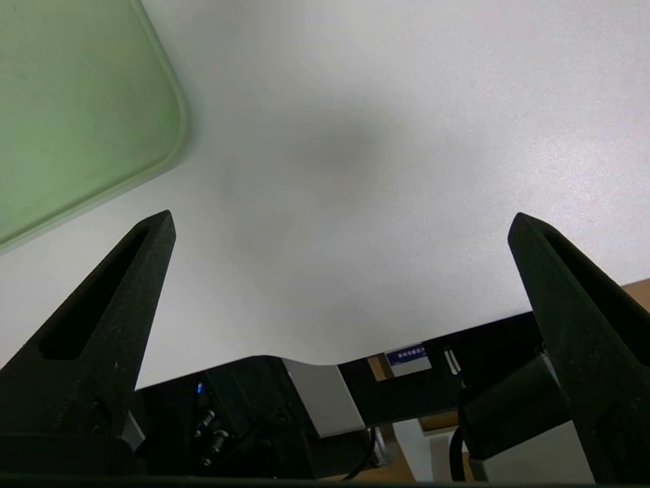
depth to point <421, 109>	24 cm
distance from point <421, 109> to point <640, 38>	10 cm
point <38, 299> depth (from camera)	33 cm
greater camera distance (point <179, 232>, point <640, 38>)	point <179, 232>
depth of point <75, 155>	28 cm
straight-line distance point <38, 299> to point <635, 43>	41 cm
